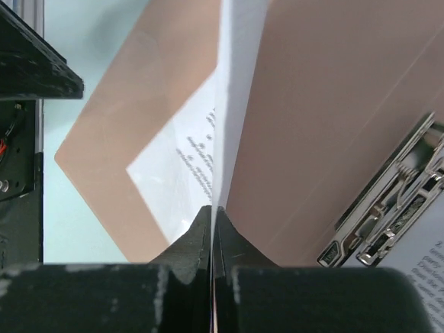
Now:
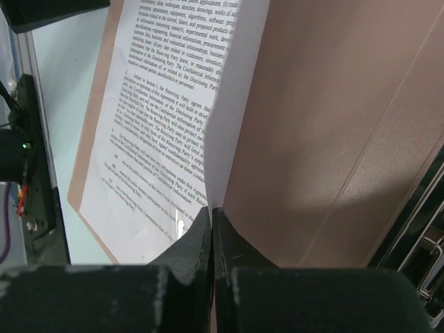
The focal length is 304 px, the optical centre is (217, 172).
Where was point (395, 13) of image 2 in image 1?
[390, 73]
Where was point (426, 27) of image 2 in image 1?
[406, 85]
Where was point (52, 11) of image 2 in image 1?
out of view
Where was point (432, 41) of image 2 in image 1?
[408, 95]
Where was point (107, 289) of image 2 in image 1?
on the gripper
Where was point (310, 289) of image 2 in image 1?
on the gripper
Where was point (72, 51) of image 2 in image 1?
[98, 21]
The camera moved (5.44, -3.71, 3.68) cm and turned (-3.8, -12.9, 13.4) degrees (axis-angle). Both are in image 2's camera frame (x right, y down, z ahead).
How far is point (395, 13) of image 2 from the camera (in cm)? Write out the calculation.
Match in image 1: (390, 73)
Lens distortion: small
Corrected for the turn = (390, 73) rotated by (3.8, 12.9, -13.4) degrees = (464, -24)
Shift in x = 464 − 395 = 69 px
Pixels from centre = 464 − 217 = 247 px
Depth = (focal length × move right − pixels from centre × move ahead) ÷ shift = (304 × 5.44 − 247 × 3.68) ÷ 69 = (1653.76 − 908.96) ÷ 69 = 744.8 ÷ 69 = 10.8 cm
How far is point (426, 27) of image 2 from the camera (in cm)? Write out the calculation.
Match in image 1: (406, 85)
Lens distortion: small
Corrected for the turn = (406, 85) rotated by (3.8, 12.9, -13.4) degrees = (490, -16)
Shift in x = 490 − 426 = 64 px
Pixels from centre = 490 − 217 = 273 px
Depth = (focal length × move right − pixels from centre × move ahead) ÷ shift = (304 × 5.44 − 273 × 3.68) ÷ 64 = (1653.76 − 1004.64) ÷ 64 = 649.12 ÷ 64 = 10.1 cm
